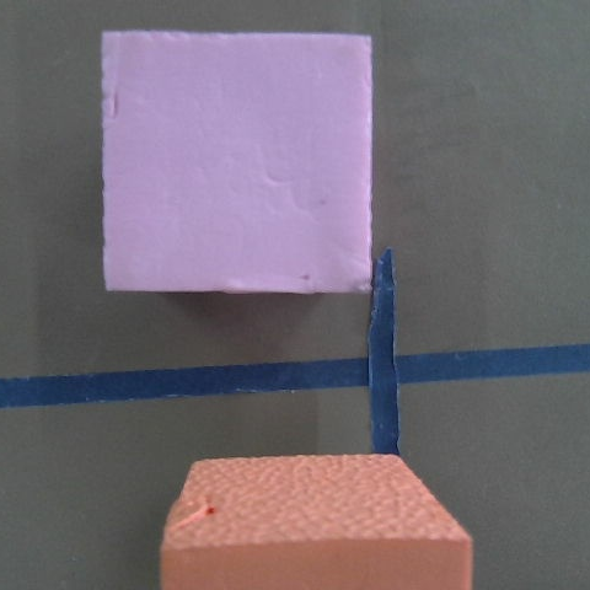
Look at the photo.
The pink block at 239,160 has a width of 6.1 cm.
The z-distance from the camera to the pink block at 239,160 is 12.9 cm.
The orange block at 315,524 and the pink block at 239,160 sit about 7.9 cm from each other.
